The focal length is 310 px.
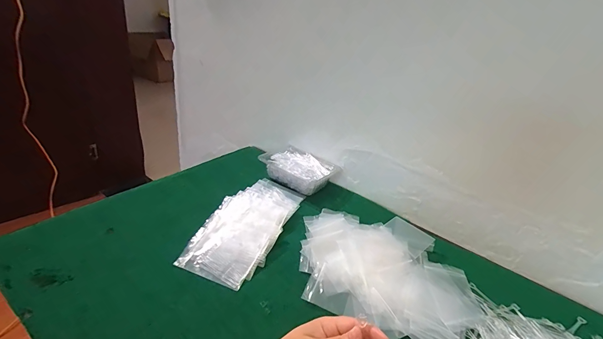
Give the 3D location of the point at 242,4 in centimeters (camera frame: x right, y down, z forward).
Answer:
(-15.1, -41.9, 80.0)

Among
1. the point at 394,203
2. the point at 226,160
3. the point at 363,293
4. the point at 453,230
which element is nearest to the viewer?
the point at 363,293

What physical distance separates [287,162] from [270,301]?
0.353m

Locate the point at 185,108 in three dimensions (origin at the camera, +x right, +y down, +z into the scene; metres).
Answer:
(-0.388, -0.203, 1.049)

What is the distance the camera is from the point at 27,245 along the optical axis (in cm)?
50.5

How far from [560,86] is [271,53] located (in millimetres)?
688

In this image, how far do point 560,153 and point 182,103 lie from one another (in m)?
1.002

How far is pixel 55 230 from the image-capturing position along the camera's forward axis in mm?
538

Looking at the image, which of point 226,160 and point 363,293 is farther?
point 226,160

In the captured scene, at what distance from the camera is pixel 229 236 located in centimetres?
56.1

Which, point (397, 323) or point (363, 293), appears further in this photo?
point (363, 293)

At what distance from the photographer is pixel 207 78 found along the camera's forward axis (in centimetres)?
94.4

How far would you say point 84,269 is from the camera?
19.22 inches

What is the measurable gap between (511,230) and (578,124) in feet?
0.699

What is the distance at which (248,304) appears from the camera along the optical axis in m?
0.470

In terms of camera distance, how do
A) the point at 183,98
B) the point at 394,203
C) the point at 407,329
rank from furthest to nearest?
the point at 183,98 → the point at 394,203 → the point at 407,329

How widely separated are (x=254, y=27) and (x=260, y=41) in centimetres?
4.2

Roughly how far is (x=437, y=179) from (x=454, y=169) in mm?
37

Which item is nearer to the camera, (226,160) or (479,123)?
(479,123)

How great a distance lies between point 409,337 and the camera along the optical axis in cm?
44.9

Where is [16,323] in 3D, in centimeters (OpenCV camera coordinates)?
(-98.6, 53.3, 108.6)

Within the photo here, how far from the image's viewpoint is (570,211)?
535 mm

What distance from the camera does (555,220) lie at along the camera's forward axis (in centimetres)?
54.8
